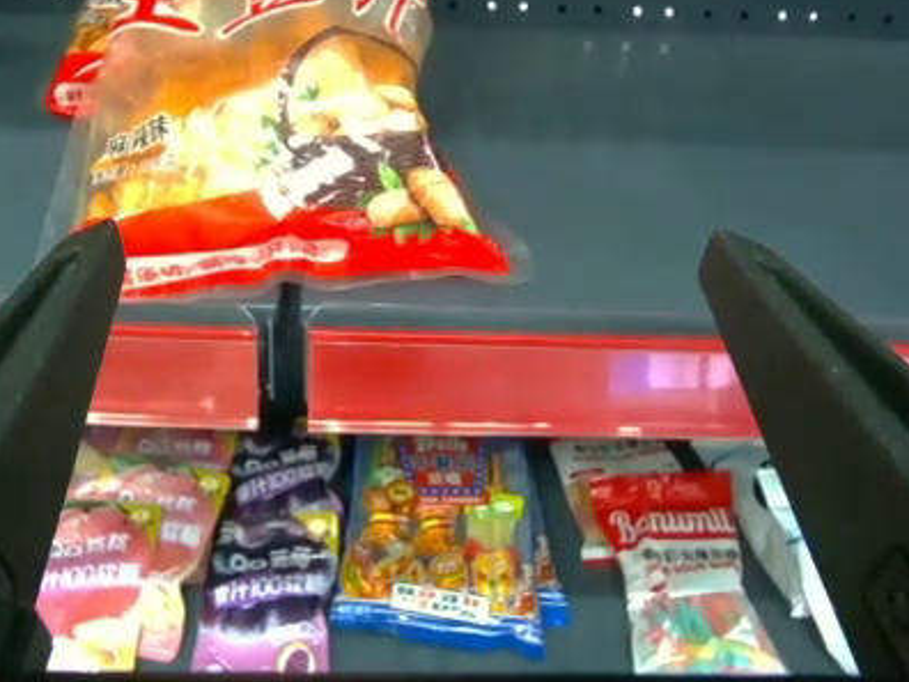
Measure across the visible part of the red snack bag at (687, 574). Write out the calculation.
Physical size ~ 10.0 cm
Opposite edges: (628, 590), (739, 562)
Size in the image = sqrt((739 - 628)**2 + (590 - 562)**2) = 114 px
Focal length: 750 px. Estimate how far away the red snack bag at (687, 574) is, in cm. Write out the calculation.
Depth = focal length * physical size / size in the image = 750 * 10.0 / 114 = 65.8 cm
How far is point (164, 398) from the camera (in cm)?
30.8
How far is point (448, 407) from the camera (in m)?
0.313
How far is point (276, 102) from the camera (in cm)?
29.1
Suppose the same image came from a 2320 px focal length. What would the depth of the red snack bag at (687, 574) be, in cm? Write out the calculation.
Depth = focal length * physical size / size in the image = 2320 * 10.0 / 114 = 203.5 cm
